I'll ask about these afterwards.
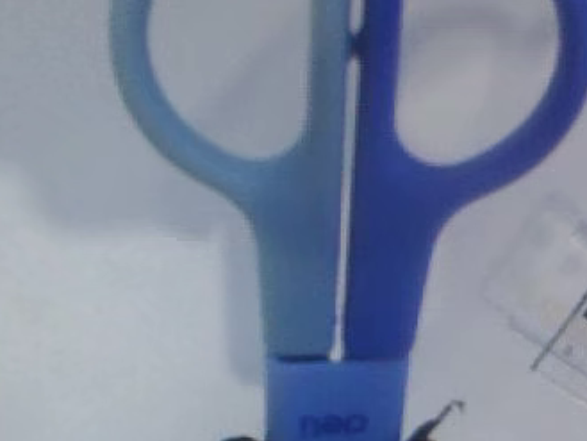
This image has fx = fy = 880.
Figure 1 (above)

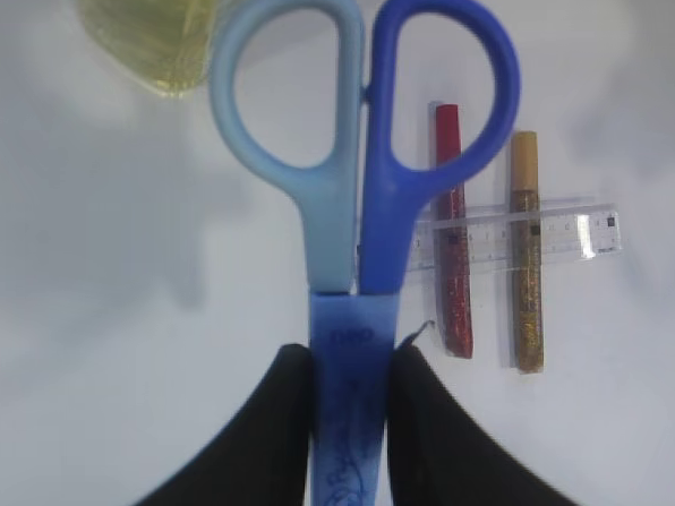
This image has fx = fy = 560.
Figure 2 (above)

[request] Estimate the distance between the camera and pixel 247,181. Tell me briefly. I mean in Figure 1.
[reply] The image puts pixel 247,181 at a depth of 10.3 centimeters.
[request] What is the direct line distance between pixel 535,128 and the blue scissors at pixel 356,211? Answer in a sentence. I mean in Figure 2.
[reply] The real-world distance between pixel 535,128 and the blue scissors at pixel 356,211 is approximately 23.8 centimeters.
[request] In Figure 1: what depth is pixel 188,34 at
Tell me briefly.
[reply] The z-distance from the camera to pixel 188,34 is 17.4 centimeters.
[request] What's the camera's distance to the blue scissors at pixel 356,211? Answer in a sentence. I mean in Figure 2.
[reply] The estimated depth of the blue scissors at pixel 356,211 from the camera is 10.3 centimeters.
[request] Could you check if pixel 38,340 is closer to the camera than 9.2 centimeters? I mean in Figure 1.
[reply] No
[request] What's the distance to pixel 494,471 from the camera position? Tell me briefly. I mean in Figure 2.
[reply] The camera is separated from pixel 494,471 by 7.4 centimeters.
